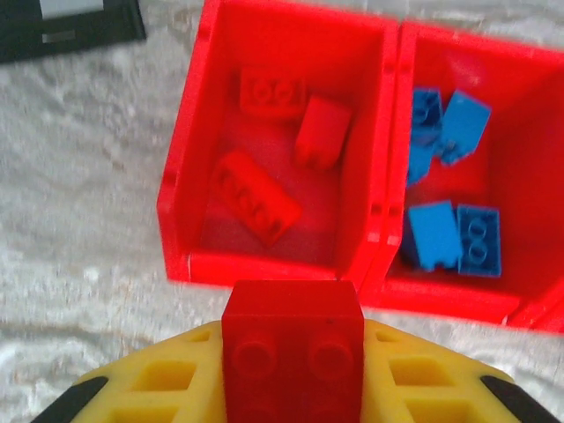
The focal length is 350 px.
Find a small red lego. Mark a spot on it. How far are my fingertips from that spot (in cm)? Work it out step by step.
Where the fingertips would meet: pixel (291, 342), depth ≈ 9.3 cm
Small red lego: pixel (251, 194), depth ≈ 23.9 cm
Ahead = object depth − fingertip depth = 23.9 − 9.3 = 14.6 cm
Right of the fingertips ≈ -2.5 cm
Down from the fingertips ≈ -4.7 cm
Distance = √(ahead² + right² + down²) = √(14.6² + (-2.5)² + (-4.7)²) = 15.5 cm
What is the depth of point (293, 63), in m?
0.255
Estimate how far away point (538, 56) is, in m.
0.219
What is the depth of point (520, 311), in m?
0.220
